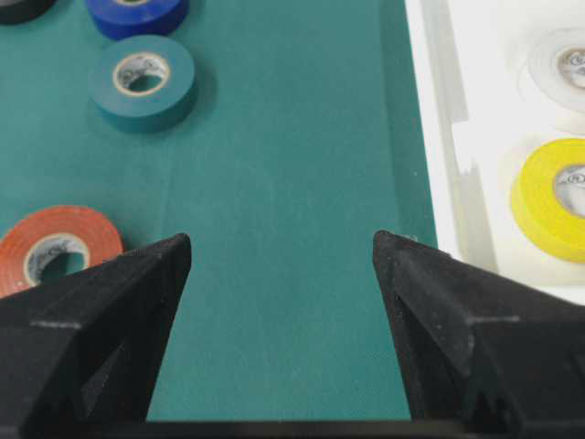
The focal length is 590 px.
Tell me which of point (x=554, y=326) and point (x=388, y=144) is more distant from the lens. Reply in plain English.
In this photo, of point (x=554, y=326) and point (x=388, y=144), the more distant one is point (x=388, y=144).
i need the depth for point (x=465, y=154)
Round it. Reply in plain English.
The distance from the camera to point (x=465, y=154) is 15 in.
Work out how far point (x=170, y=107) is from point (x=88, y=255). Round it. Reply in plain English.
Point (x=170, y=107) and point (x=88, y=255) are 4 in apart.
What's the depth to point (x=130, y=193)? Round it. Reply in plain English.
The scene depth at point (x=130, y=193) is 14 in.
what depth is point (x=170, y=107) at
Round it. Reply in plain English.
The estimated depth of point (x=170, y=107) from the camera is 15 in.
